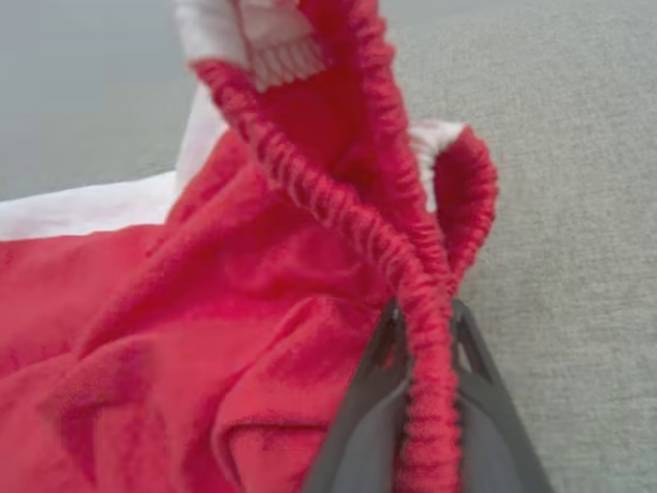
* **nearer the camera, the spot at [610, 437] or the spot at [644, 260]:** the spot at [610, 437]
* **3D dist the spot at [516, 101] to the spot at [186, 253]:** 15.0 cm
* **viewer distance to the spot at [516, 101]:** 19.5 cm
* **camera depth of the spot at [23, 492]:** 13.4 cm
* **range offset the spot at [105, 163] behind the spot at [186, 253]:** 16.0 cm
* **depth reading for the spot at [612, 267]:** 12.5 cm
* **line length the spot at [23, 492] to the spot at [610, 437]:** 15.1 cm
